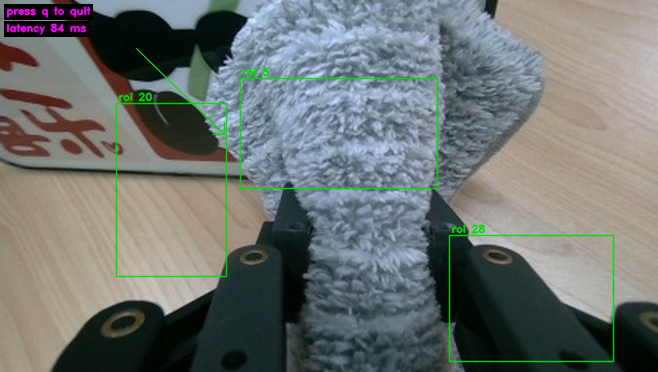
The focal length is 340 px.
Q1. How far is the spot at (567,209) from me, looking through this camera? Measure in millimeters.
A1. Close to 146 mm.

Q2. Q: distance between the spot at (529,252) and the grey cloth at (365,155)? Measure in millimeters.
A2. It comes to 109 mm.

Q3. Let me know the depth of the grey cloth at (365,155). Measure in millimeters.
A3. Depth: 78 mm.

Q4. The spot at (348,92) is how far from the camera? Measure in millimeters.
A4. The depth is 79 mm.

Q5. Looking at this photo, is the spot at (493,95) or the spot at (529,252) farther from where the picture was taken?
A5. I'd go with the spot at (529,252).

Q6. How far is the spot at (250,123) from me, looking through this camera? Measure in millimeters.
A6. Looks like 98 mm.

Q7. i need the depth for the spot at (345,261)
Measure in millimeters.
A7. About 77 mm from the camera.

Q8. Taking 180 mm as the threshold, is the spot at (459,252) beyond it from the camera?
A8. nope

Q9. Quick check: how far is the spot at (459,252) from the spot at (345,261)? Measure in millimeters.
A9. approx 26 mm

